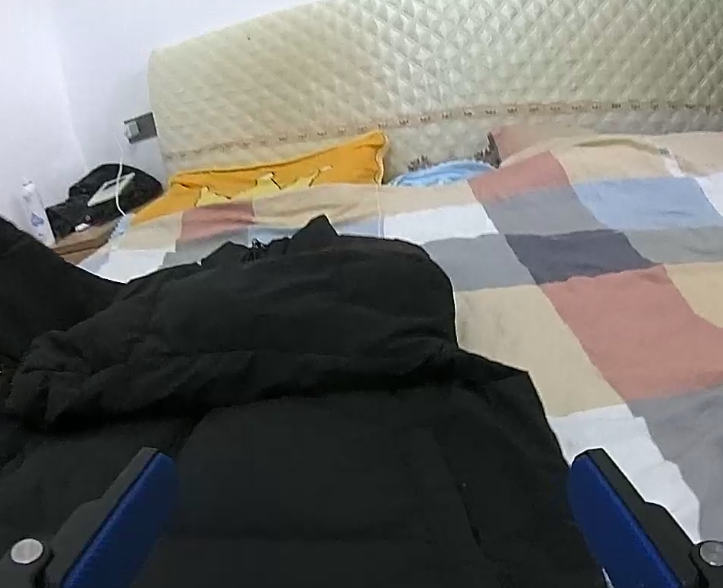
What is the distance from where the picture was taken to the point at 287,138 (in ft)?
4.067

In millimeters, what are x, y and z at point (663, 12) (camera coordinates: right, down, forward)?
(769, -738, 863)

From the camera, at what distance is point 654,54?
920 millimetres

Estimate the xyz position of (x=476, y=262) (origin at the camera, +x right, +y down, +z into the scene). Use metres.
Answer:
(0.159, -0.044, 0.640)

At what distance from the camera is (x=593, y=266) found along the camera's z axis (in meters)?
0.576

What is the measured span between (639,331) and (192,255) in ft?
2.546

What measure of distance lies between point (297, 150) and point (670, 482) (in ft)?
3.889

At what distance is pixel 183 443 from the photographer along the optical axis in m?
0.335

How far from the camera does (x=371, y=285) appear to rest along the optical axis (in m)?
0.417

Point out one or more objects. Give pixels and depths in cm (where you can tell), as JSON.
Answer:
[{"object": "checked bedspread", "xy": [721, 348], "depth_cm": 37.8}, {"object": "yellow pillow", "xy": [277, 176]}, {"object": "black bag", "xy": [102, 191], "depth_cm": 141.8}, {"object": "large black puffer jacket", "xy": [300, 424], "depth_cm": 33.2}, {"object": "quilted cream headboard", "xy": [453, 65], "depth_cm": 107.7}]

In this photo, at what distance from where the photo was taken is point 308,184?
0.957 metres

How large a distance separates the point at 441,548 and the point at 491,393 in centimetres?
14.3

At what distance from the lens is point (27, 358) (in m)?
0.394

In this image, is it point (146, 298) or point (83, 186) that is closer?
point (146, 298)

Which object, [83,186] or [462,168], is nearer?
[462,168]

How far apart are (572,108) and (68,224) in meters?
1.526

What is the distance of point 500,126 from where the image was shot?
111.1cm

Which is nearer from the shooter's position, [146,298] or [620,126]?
[146,298]
